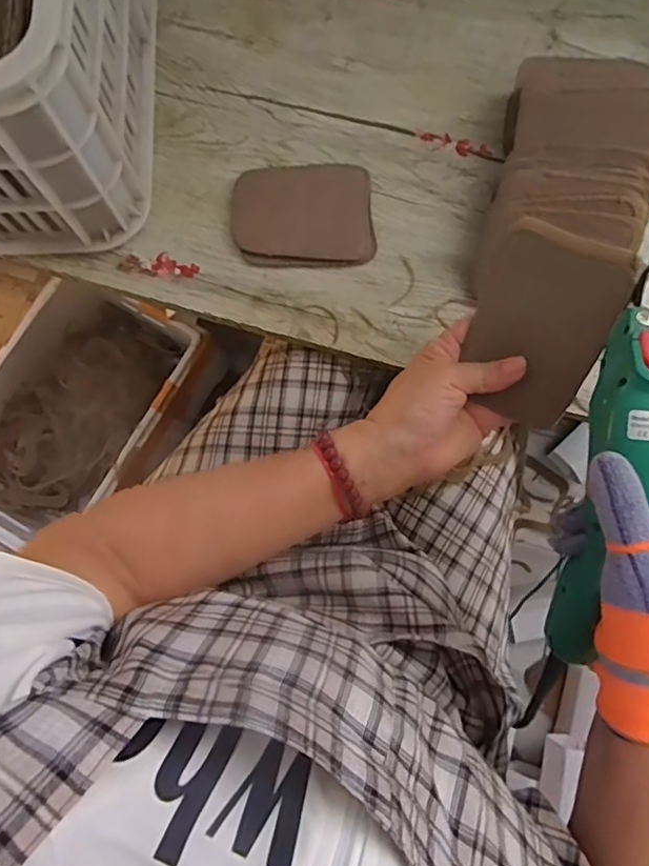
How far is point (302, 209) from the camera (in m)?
0.496
